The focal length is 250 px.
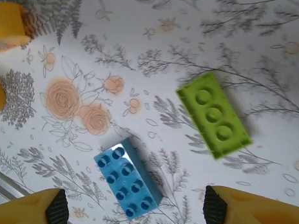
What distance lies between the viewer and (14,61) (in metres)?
0.255

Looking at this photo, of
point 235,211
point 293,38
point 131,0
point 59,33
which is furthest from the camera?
point 59,33

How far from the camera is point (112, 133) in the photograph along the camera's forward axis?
236 mm

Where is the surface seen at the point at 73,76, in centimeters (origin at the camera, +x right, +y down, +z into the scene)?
(-7.4, -3.4, 24.0)

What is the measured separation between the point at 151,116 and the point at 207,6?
0.336 feet

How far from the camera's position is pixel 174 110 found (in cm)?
21.9

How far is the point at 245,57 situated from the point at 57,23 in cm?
17.4

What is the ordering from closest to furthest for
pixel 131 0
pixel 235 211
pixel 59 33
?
pixel 235 211 → pixel 131 0 → pixel 59 33

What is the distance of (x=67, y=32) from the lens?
0.772 feet

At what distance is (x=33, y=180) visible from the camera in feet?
0.873

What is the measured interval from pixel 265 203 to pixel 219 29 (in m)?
0.156

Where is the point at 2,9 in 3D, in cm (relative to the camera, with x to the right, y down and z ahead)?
(-13.1, -9.1, 21.2)

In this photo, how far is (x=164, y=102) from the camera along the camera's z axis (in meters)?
0.220

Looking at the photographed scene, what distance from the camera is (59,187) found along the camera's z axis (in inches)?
10.18

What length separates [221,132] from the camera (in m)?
0.202

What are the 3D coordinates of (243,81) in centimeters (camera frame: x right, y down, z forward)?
(7.4, -2.4, 20.2)

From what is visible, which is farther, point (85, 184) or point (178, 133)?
point (85, 184)

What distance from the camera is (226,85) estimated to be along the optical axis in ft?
0.675

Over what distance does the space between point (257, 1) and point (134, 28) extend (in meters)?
0.099

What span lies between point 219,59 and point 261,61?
1.22 inches

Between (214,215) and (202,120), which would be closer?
(214,215)

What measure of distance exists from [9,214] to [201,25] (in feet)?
0.614
